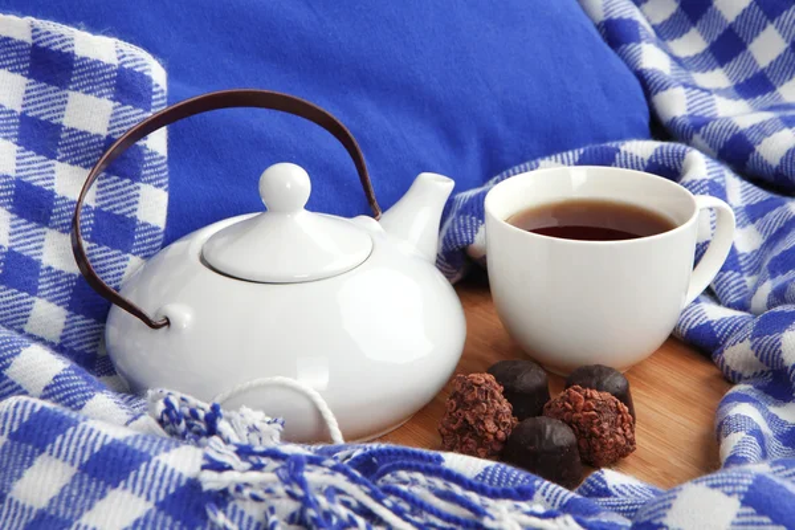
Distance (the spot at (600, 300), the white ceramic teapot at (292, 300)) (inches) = 6
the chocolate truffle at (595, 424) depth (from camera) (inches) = 25
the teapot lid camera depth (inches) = 25
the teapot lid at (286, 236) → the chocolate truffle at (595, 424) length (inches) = 6
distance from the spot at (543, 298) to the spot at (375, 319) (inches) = 3
